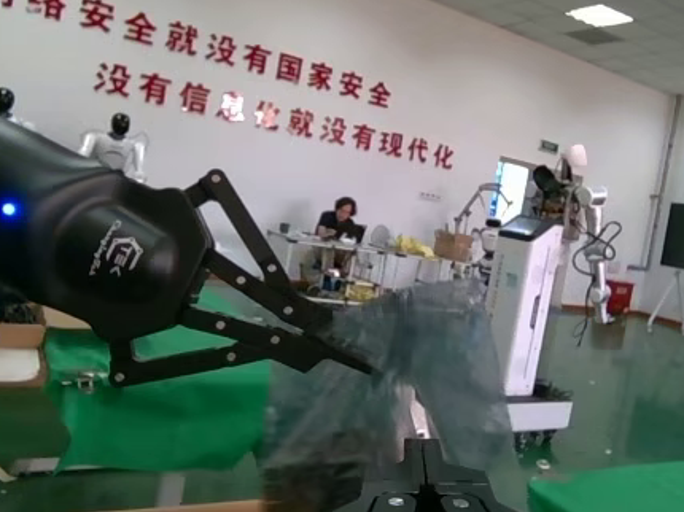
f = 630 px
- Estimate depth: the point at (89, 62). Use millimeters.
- It's roughly 5962 mm from the lens.
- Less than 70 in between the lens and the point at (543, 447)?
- nope
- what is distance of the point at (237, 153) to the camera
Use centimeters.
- Looks like 655.0 cm.
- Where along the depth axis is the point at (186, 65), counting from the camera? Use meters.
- Close to 6.272 m.
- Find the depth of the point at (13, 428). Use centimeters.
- Roughly 262.8 cm.
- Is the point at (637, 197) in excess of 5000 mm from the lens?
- yep
